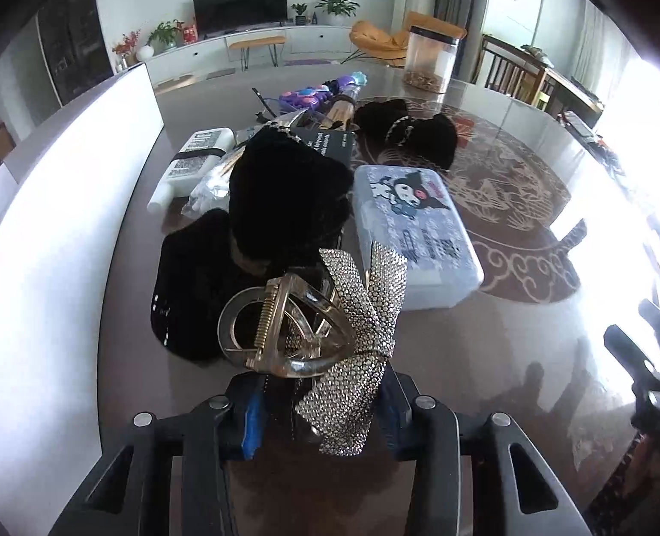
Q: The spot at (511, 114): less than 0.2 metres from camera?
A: no
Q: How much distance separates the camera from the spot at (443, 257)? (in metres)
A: about 0.13 metres
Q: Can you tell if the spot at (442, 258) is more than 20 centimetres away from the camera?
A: no
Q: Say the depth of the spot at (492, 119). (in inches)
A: about 14 inches
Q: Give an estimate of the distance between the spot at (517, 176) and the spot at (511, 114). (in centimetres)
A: about 32 centimetres
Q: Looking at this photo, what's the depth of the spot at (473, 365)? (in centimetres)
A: about 14 centimetres
